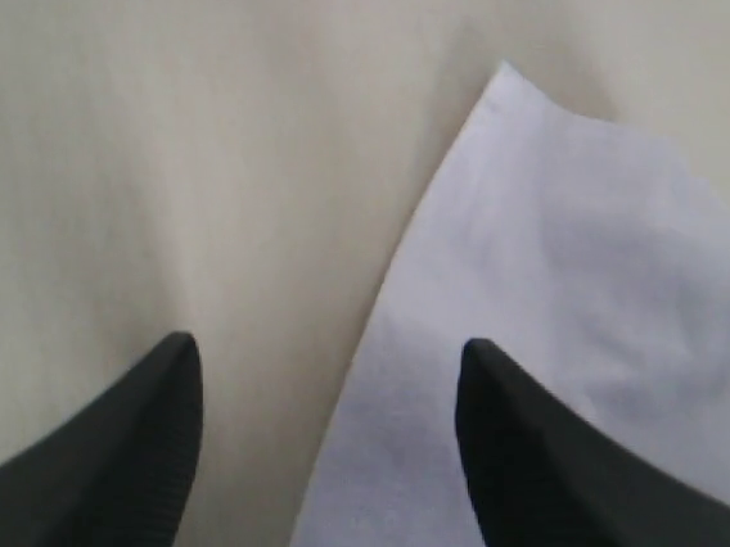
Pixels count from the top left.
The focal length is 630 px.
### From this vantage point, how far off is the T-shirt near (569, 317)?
6.5 inches

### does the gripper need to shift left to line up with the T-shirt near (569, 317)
No

